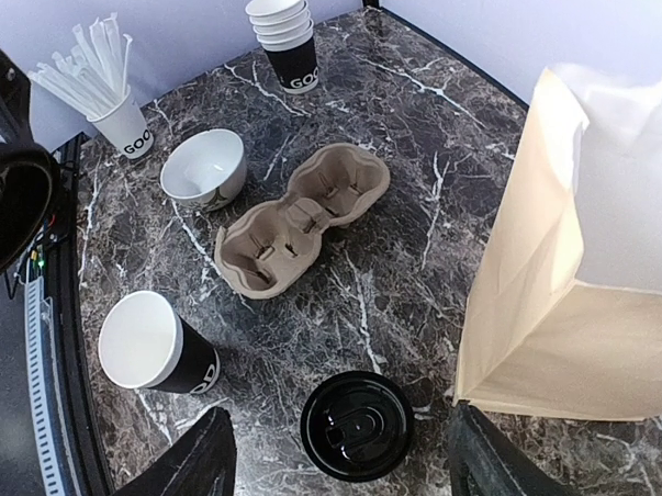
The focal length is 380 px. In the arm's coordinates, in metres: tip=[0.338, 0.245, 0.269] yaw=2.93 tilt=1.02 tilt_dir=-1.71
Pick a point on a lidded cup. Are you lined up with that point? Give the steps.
Lidded cup: at (357, 425)
Where the gripper would land if lowered vertically: (374, 442)
Error right in the picture ≈ -0.013 m
Error up in the picture ≈ 0.015 m
Picture right, in the arm's axes = (cos(yaw), sin(yaw)) = (cos(2.93), sin(2.93)) = (-0.978, 0.210)
Picture up, in the arm's axes = (-sin(yaw), cos(yaw)) = (-0.210, -0.978)
Move = error right × picture right + error up × picture up = -0.013 × (-0.978, 0.210) + 0.015 × (-0.210, -0.978) = (0.010, -0.017) m
New position = tip + move = (0.338, 0.245) + (0.010, -0.017) = (0.348, 0.228) m
Distance to move = √(0.010² + (-0.017)²) = 0.01972 m
Lined up (within 0.02 m)? 0.01972 < 0.02, so yes
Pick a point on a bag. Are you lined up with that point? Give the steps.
Bag: at (571, 335)
Where the gripper would land if lowered vertically: (374, 442)
Error right in the picture ≈ 0.082 m
Error up in the picture ≈ 0.026 m
Picture right, in the arm's axes = (cos(yaw), sin(yaw)) = (cos(2.93), sin(2.93)) = (-0.978, 0.210)
Picture up, in the arm's axes = (-sin(yaw), cos(yaw)) = (-0.210, -0.978)
Move = error right × picture right + error up × picture up = 0.082 × (-0.978, 0.210) + 0.026 × (-0.210, -0.978) = (-0.086, -0.008) m
New position = tip + move = (0.338, 0.245) + (-0.086, -0.008) = (0.252, 0.237) m
Distance to move = √((-0.086)² + (-0.008)²) = 0.086 m
Lined up (within 0.02 m)? 0.086 ≥ 0.02, so no
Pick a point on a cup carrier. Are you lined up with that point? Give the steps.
Cup carrier: at (302, 220)
Where the gripper would land if lowered vertically: (374, 442)
Error right in the picture ≈ -0.068 m
Error up in the picture ≈ 0.221 m
Picture right, in the arm's axes = (cos(yaw), sin(yaw)) = (cos(2.93), sin(2.93)) = (-0.978, 0.210)
Picture up, in the arm's axes = (-sin(yaw), cos(yaw)) = (-0.210, -0.978)
Move = error right × picture right + error up × picture up = -0.068 × (-0.978, 0.210) + 0.221 × (-0.210, -0.978) = (0.020, -0.230) m
New position = tip + move = (0.338, 0.245) + (0.020, -0.230) = (0.358, 0.015) m
Distance to move = √(0.020² + (-0.230)²) = 0.231 m
Lined up (within 0.02 m)? 0.231 ≥ 0.02, so no
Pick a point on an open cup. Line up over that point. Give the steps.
Open cup: at (154, 346)
Where the gripper would land if lowered vertically: (374, 442)
Error right in the picture ≈ -0.175 m
Error up in the picture ≈ 0.066 m
Picture right, in the arm's axes = (cos(yaw), sin(yaw)) = (cos(2.93), sin(2.93)) = (-0.978, 0.210)
Picture up, in the arm's axes = (-sin(yaw), cos(yaw)) = (-0.210, -0.978)
Move = error right × picture right + error up × picture up = -0.175 × (-0.978, 0.210) + 0.066 × (-0.210, -0.978) = (0.157, -0.101) m
New position = tip + move = (0.338, 0.245) + (0.157, -0.101) = (0.495, 0.144) m
Distance to move = √(0.157² + (-0.101)²) = 0.187 m
Lined up already (within 0.02 m)? 0.187 ≥ 0.02, so no
